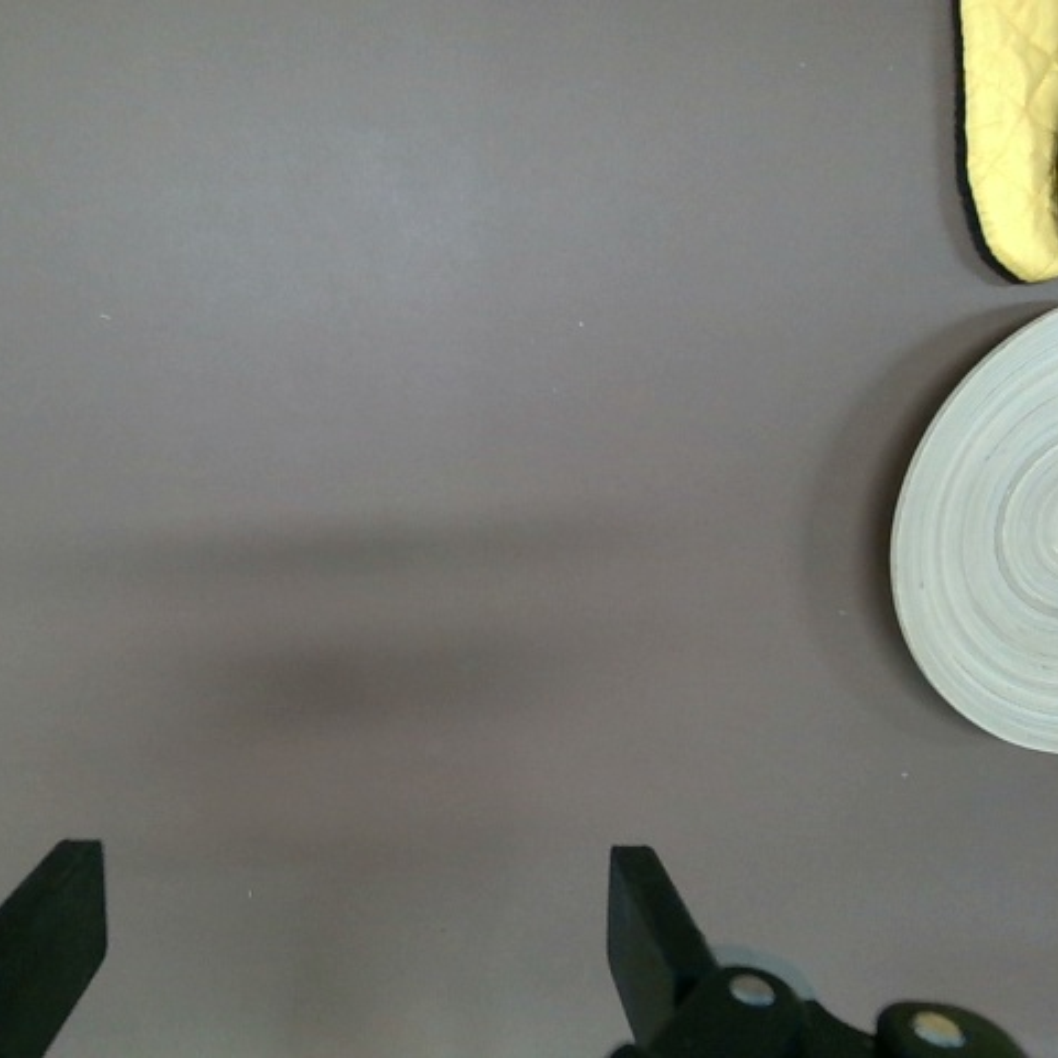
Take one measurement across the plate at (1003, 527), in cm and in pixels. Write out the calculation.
True span ≈ 25.3 cm
Opposite edges: (1001, 344), (1001, 737)
Apparent span = 737 − 344 = 393 px
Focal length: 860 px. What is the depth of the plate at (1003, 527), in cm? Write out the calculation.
Distance = focal length × true span / apparent span = 860 × 25.3 / 393 = 55.4 cm
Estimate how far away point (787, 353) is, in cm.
52.5
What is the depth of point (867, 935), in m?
0.613
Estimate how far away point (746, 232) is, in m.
0.509
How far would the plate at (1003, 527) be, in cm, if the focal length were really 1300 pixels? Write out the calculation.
Distance = focal length × true span / apparent span = 1300 × 25.3 / 393 = 83.7 cm
